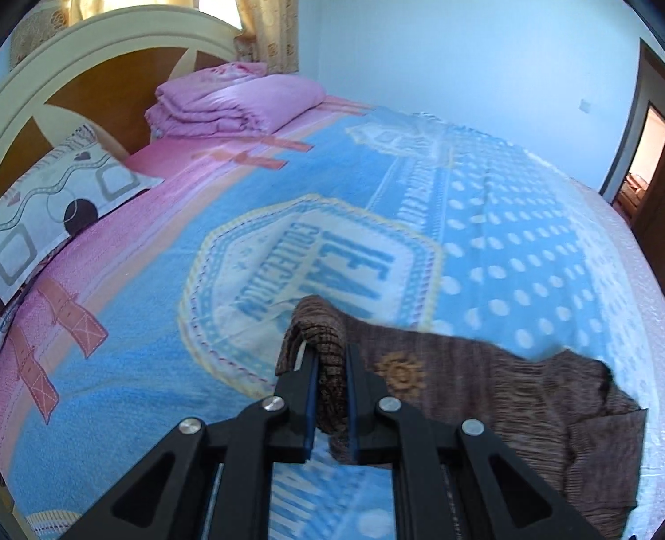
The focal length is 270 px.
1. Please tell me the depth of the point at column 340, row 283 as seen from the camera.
The depth is 332 mm.
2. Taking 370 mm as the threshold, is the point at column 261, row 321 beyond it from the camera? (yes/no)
No
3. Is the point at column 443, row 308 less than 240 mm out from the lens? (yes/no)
No
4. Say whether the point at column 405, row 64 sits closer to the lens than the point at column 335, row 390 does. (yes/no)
No
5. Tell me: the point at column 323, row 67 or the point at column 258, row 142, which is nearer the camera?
Looks like the point at column 258, row 142.
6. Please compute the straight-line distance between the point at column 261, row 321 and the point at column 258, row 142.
Approximately 516 mm.
